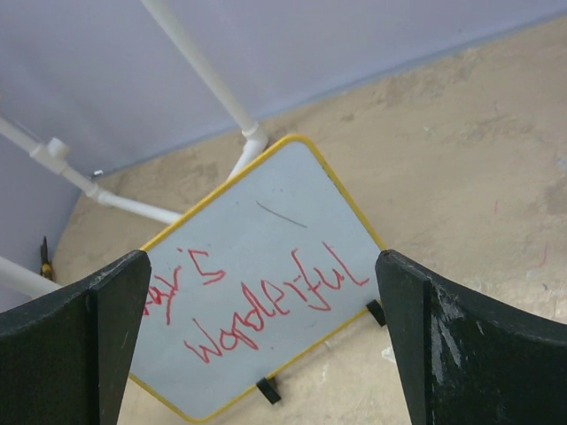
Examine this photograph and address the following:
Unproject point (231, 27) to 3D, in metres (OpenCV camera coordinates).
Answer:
(-0.089, -0.315, 0.651)

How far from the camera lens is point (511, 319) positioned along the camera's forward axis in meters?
0.09

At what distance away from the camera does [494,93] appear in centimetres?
53.5

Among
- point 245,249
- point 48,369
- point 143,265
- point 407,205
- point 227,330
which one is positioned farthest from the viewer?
point 407,205

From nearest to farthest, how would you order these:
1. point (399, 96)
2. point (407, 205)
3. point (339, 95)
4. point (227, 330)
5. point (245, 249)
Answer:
point (245, 249) → point (227, 330) → point (407, 205) → point (399, 96) → point (339, 95)

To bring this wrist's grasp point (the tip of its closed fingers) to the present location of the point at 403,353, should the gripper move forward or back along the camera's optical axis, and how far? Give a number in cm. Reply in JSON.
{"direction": "back", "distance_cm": 2.1}

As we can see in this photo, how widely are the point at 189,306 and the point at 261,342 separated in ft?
0.30

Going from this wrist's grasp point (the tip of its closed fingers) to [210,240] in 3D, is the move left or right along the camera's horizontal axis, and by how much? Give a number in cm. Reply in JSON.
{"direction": "left", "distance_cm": 6.1}

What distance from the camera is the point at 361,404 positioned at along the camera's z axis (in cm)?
39.5

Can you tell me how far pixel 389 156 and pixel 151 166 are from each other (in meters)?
0.54

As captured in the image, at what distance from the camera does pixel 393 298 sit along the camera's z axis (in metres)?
0.14

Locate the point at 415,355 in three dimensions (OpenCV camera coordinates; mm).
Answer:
(39, 43, 116)

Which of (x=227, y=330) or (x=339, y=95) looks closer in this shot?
(x=227, y=330)

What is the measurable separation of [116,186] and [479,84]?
29.76 inches

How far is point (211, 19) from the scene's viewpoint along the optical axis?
644mm

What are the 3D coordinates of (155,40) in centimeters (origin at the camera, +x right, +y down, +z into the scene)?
(-22.8, -30.6, 67.5)

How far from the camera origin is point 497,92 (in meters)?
0.53

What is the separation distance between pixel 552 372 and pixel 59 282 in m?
0.88

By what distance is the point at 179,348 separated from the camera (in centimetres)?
39.6

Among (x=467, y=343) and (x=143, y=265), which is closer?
(x=467, y=343)

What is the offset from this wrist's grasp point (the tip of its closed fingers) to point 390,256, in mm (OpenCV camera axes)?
(48, -12, -2)

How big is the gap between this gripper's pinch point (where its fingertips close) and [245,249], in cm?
22.4

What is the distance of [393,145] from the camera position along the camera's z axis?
1.855 ft

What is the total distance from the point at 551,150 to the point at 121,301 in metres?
0.50

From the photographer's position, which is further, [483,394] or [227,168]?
[227,168]

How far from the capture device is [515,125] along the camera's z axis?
0.49m

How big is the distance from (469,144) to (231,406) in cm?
44.5
